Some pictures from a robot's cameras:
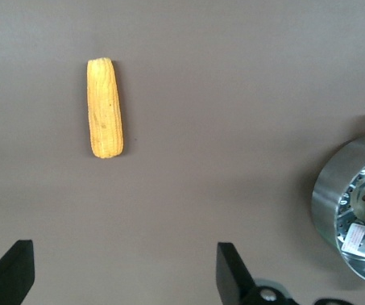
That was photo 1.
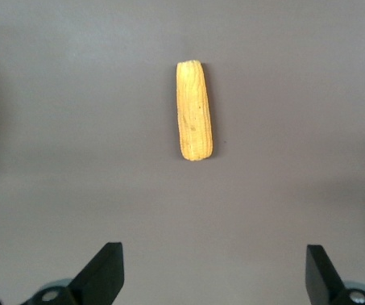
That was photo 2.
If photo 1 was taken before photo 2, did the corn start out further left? Yes
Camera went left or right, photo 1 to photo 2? Left
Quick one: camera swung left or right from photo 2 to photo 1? Right
